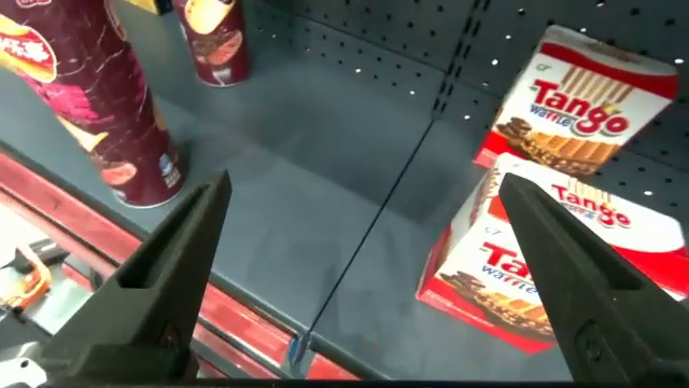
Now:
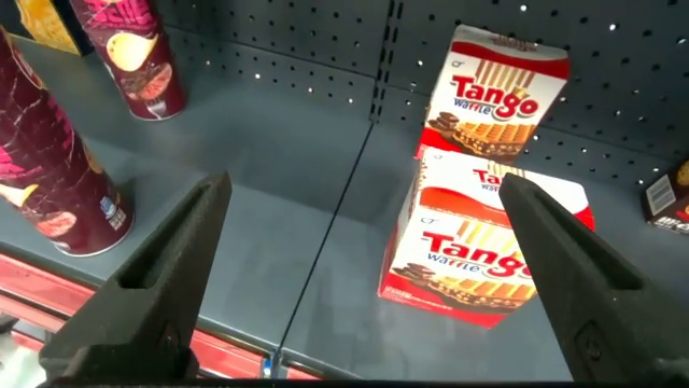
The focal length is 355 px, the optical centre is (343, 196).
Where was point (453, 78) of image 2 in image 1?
[535, 82]
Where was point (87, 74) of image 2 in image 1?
[162, 33]
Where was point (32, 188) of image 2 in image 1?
[103, 135]
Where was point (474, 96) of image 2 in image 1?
[554, 105]
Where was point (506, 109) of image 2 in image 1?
[589, 123]
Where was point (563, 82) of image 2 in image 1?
[666, 102]
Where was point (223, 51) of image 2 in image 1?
[293, 25]
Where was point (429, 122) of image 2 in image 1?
[497, 126]
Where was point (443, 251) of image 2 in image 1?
[500, 266]
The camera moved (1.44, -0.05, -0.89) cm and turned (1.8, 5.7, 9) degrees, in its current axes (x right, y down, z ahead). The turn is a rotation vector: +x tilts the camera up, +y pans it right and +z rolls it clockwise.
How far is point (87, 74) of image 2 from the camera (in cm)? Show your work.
Same point in image 1: (162, 33)
Lens distortion: small
Corrected for the turn = (162, 33) rotated by (-1.8, -5.7, -9) degrees = (94, 71)
Disparity in x = 94 - 87 = 7 px, too small to triangulate
Estimated depth ≈ 46.3 cm
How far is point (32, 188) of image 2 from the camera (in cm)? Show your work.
Same point in image 1: (103, 135)
Lens distortion: small
Corrected for the turn = (103, 135) rotated by (-1.8, -5.7, -9) degrees = (42, 186)
Disparity in x = 42 - 32 = 10 px
Pixels from centre = 42 - 343 = -301 px
Depth = (focal length × move right - pixels from centre × move ahead) / disparity = (355 × 1.44 - (-301) × (-0.89)) / 10 = (511.2 - 267.89) / 10 = 243.31 / 10 = 24.3 cm
